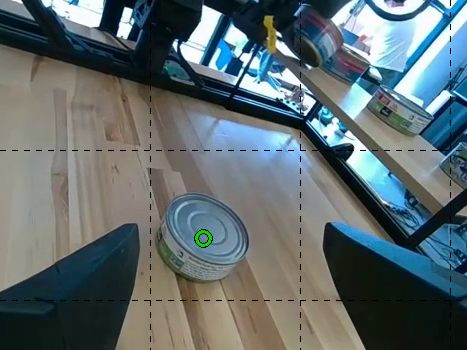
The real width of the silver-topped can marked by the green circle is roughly 80 mm.
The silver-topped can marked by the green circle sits 291 mm from the camera.
